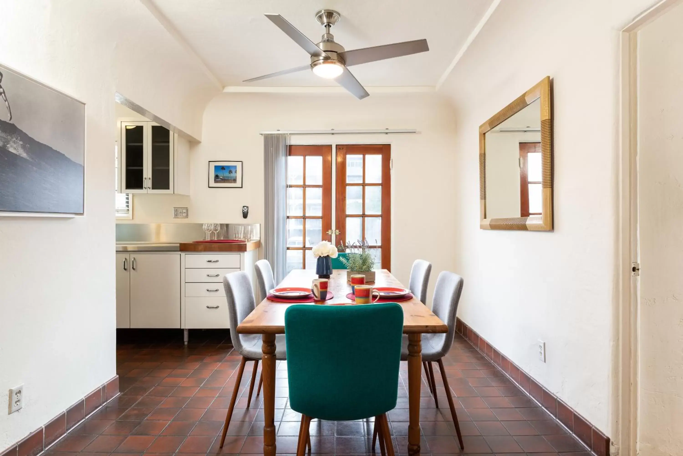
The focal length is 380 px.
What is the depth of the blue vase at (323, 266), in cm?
259.0
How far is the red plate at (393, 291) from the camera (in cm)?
217.2
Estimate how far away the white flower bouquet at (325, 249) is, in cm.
252.0
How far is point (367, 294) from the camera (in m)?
1.80
